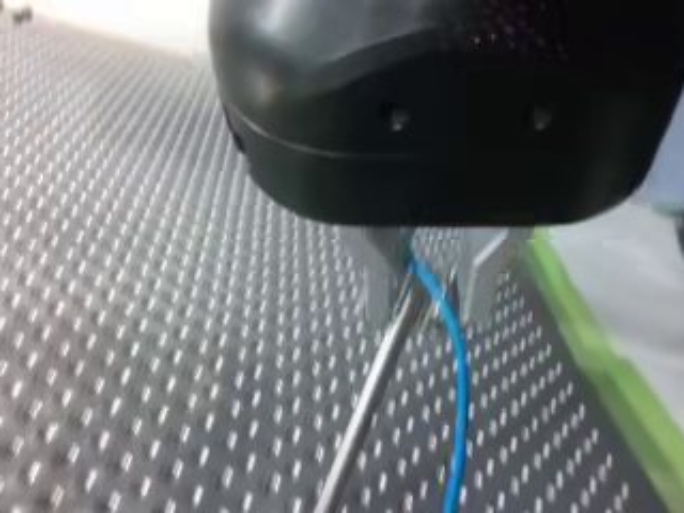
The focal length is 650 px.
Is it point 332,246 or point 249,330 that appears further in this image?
point 332,246

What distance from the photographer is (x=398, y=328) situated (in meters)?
0.212

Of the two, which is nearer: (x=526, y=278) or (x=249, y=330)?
(x=249, y=330)

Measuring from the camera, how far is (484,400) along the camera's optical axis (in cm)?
37.0

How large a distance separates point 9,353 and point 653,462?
0.342 meters

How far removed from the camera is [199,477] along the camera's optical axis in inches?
10.45

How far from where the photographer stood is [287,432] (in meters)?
0.302

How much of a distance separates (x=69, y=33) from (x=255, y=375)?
0.570 metres

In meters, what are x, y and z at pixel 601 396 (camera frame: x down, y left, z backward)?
(0.091, -0.168, -0.411)

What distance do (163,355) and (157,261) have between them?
88 mm

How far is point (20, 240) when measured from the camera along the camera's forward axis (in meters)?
0.373

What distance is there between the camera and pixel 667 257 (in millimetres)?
776

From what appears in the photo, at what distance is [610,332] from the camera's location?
501mm

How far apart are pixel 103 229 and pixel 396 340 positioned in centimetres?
25.7

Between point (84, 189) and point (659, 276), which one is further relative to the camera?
point (659, 276)

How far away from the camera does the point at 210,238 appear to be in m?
0.439

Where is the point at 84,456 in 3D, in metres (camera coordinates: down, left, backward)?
(0.078, 0.101, -0.259)

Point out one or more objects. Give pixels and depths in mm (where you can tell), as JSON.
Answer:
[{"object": "thin metal post", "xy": [372, 396], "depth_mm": 224}, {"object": "blue cable", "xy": [458, 396]}]
